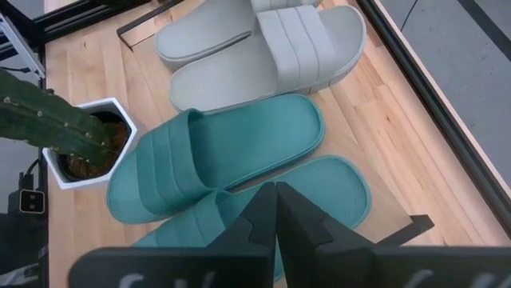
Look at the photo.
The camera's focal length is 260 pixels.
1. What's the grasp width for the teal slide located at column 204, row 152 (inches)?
3.8 inches
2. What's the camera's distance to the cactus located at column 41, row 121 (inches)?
10.8 inches
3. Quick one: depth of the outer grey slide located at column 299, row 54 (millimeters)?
279 millimeters
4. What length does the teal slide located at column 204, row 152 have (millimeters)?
260 millimeters
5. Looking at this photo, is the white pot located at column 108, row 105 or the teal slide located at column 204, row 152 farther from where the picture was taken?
The white pot
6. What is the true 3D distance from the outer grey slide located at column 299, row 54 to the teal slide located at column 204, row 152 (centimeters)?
15.0 centimeters
